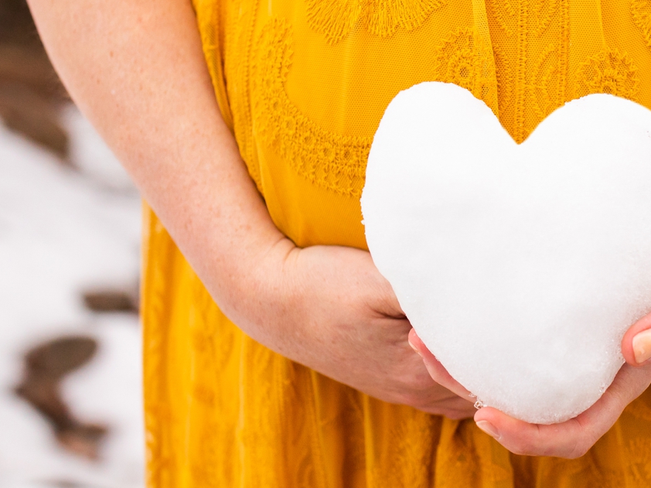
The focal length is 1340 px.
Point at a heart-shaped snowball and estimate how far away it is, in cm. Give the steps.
Pixel: (525, 237)
Opposite edges: (388, 107), (622, 333)
Apparent size = √((622 − 388)² + (333 − 107)²) = 325 px
Physical size ≈ 13.1 cm
Depth = focal length × physical size / apparent size = 1340 × 13.1 / 325 = 54.0 cm
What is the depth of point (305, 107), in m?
0.612
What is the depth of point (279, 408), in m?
0.645
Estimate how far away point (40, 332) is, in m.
1.788
